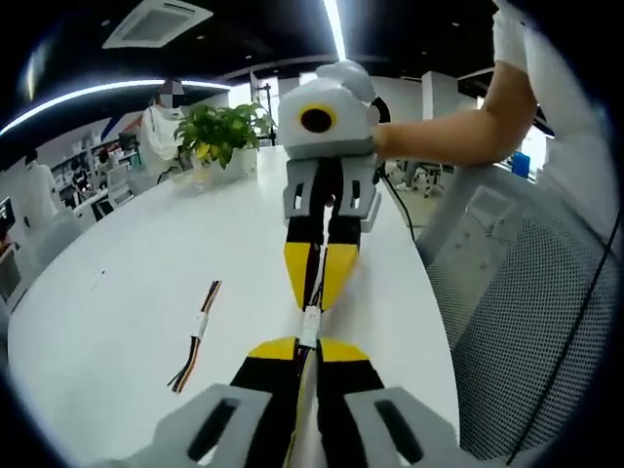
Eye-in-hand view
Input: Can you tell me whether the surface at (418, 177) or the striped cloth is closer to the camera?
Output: striped cloth not visible
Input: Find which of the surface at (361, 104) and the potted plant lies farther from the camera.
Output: potted plant
